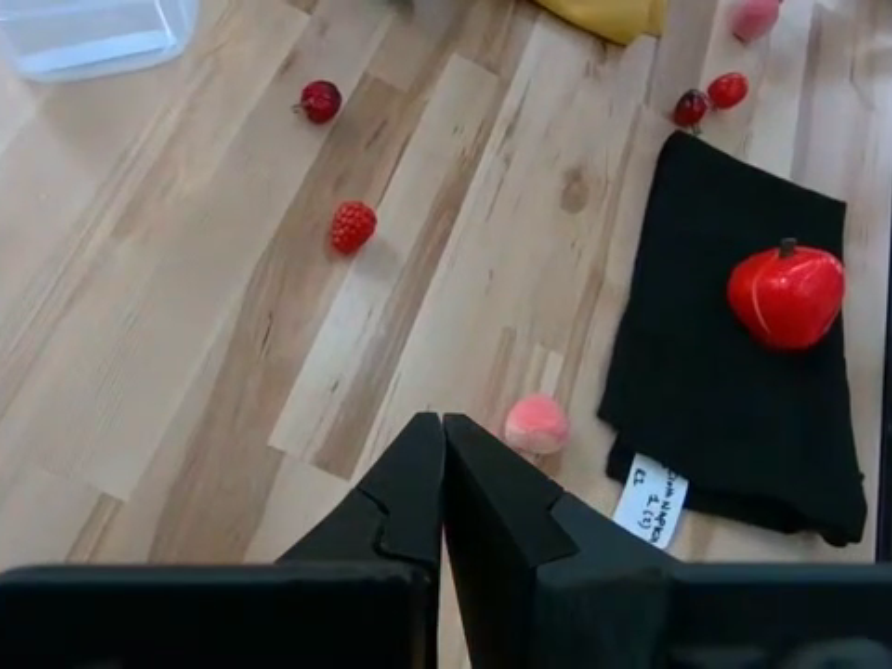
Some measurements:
### In photo terms, if a rope tied to the white tag at (645, 517) is pulled leftwards, does the white tag at (645, 517) move toward the centre or away from the centre?
toward the centre

### Suppose the white tag at (645, 517) gets bumped rightward in the photo. Does that move it toward the centre?
no

### To centre the black cloth at (729, 407) in the photo, should the camera be panned left or right?
right

### Is it true that the part of the black cloth at (729, 407) is anywhere but the right half of the image?
no

### After rotating the photo 90 degrees counterclockwise, is the pink ball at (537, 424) higher or lower than the strawberry toy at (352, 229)?
higher

### Tracing a straight line with your finger from the strawberry toy toward the pink ball, do you move right or left?
right

